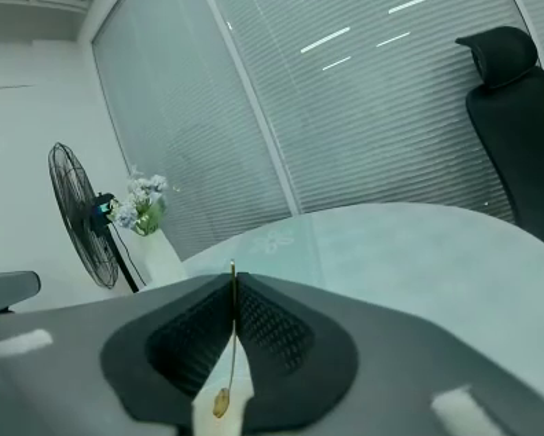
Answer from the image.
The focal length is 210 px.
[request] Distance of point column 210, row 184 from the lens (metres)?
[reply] 1.010 metres.
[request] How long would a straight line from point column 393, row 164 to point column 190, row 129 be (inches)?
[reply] 35.6 inches.
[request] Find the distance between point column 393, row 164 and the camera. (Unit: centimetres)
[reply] 67.8 centimetres.
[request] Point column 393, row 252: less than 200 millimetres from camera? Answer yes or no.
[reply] No.
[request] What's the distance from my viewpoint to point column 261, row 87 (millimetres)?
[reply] 707 millimetres.
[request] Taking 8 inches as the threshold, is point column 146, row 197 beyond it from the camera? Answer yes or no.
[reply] Yes.
